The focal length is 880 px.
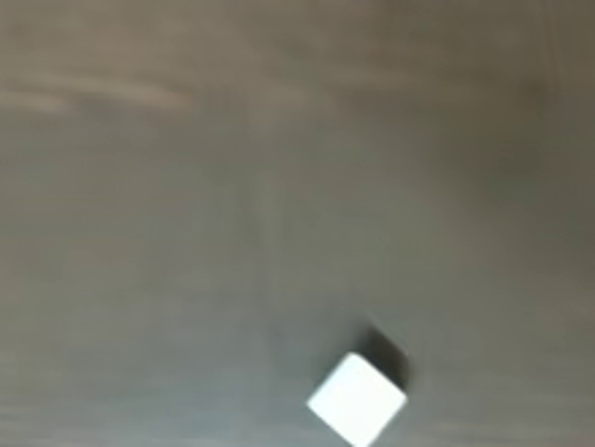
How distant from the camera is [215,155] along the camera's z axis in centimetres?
43.9

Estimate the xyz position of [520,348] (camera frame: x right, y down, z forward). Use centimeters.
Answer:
(10.5, 5.8, 40.5)

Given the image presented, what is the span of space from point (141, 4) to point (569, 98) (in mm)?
222

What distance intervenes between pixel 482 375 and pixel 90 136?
0.22m

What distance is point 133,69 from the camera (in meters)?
0.45

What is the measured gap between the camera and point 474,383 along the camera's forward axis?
1.326ft

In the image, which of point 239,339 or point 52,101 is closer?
point 239,339

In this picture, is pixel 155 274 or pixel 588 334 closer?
pixel 588 334

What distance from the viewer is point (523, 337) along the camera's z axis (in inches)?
15.99

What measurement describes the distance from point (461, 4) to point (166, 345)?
223 millimetres

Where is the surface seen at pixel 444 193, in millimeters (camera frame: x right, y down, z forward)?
(72, -14, 424)

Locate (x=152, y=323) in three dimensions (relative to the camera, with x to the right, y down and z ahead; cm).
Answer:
(-6.8, 4.8, 42.4)

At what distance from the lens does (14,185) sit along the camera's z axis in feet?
1.46

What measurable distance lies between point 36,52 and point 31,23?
17 mm

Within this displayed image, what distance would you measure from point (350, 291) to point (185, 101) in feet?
0.41

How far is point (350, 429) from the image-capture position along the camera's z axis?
0.38m

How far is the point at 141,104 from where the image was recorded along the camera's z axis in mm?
448

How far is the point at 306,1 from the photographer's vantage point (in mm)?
451

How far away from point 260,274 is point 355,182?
0.210ft

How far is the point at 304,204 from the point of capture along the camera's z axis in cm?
42.9

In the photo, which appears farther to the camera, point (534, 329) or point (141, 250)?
point (141, 250)
